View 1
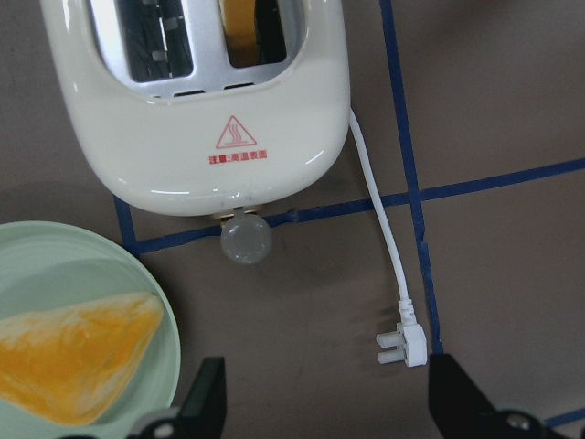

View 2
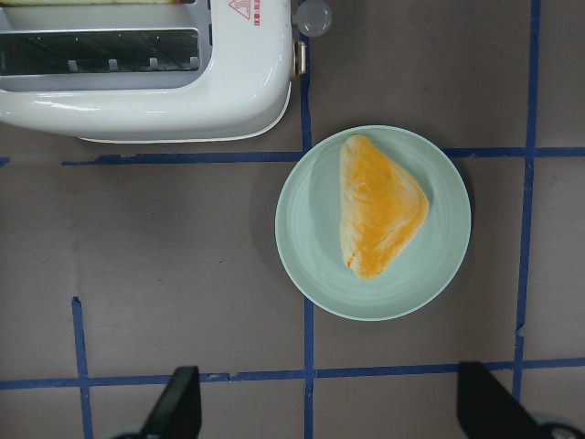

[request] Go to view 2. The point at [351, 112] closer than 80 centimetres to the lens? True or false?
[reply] true
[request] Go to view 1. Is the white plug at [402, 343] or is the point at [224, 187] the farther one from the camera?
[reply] the white plug at [402, 343]
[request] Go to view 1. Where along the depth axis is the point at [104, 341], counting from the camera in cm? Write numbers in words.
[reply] twenty-nine centimetres
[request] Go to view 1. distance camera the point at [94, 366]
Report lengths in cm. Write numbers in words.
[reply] twenty-nine centimetres
